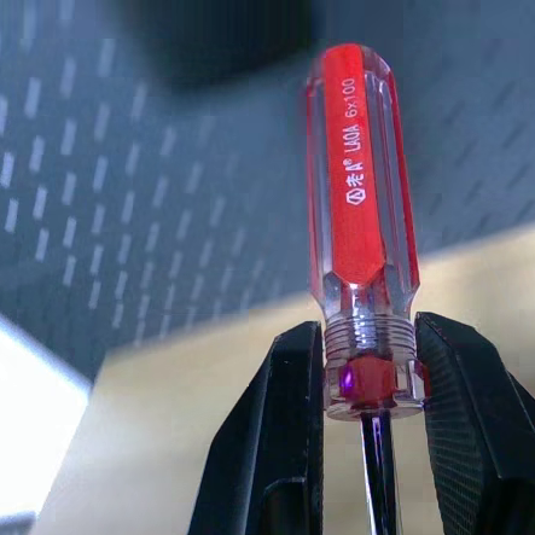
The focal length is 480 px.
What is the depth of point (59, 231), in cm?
30.2
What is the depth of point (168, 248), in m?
0.319
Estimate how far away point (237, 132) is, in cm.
25.6
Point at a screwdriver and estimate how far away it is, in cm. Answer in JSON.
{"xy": [365, 277], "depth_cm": 9.6}
